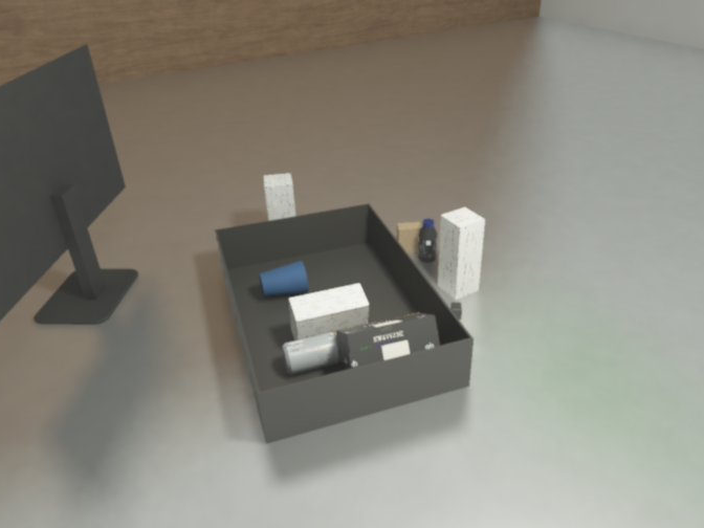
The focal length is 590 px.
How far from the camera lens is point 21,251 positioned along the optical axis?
1.210m

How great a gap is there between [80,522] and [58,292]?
2.236ft

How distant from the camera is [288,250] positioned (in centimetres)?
156.9

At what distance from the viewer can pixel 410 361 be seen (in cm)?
106.5

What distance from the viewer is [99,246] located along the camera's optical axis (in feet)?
5.493

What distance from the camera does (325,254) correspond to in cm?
159.0

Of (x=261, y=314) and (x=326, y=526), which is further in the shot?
(x=261, y=314)

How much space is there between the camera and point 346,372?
1.030 meters

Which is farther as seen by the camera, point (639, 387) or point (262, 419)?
point (639, 387)

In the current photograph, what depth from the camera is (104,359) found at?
127.1 centimetres

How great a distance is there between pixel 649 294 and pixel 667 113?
1.467 meters

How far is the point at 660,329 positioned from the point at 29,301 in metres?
1.459

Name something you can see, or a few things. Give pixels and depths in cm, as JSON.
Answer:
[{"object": "monitor", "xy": [30, 189], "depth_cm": 123.7}, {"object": "box", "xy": [387, 338], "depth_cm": 111.5}]

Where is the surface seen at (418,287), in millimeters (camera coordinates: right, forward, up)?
(149, 1313, -53)

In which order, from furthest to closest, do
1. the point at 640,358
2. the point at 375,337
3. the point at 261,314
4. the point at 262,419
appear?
the point at 261,314 > the point at 640,358 > the point at 375,337 > the point at 262,419

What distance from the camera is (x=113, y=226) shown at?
1770 mm

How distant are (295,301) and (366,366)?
0.257 metres

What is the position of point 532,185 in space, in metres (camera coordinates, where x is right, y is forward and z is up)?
(0.593, 1.909, 0.256)
